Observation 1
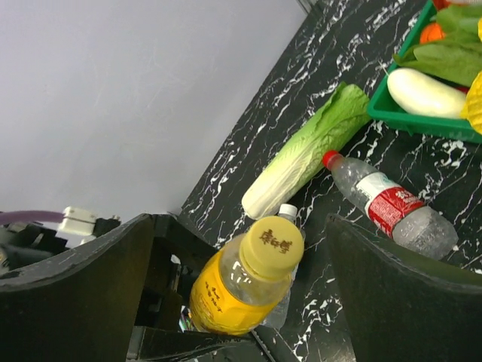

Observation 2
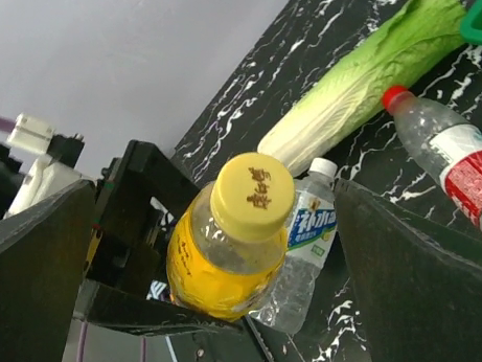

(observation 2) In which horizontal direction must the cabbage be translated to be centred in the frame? left
